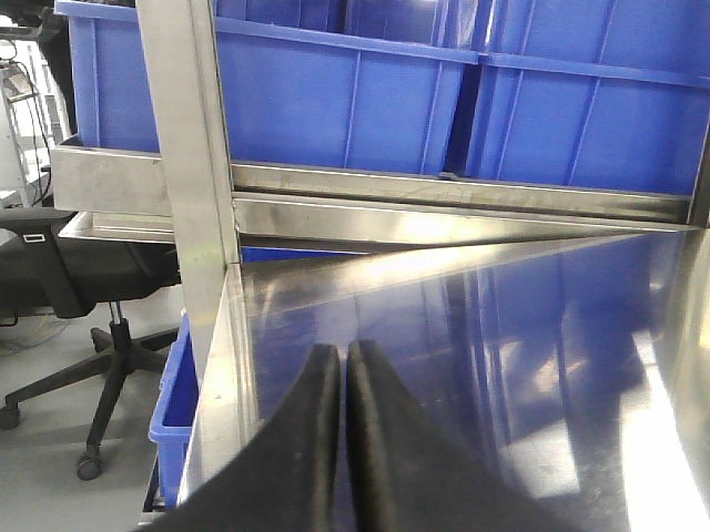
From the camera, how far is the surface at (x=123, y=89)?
60.2 cm
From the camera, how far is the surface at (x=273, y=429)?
8.2 cm
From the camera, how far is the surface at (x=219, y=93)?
54.6 cm
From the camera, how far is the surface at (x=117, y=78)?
59.5 cm
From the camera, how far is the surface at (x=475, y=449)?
32.7 cm
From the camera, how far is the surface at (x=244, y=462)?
7.3 cm
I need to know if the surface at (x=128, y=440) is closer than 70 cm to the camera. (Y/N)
N
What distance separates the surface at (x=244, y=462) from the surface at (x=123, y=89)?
60.6 cm
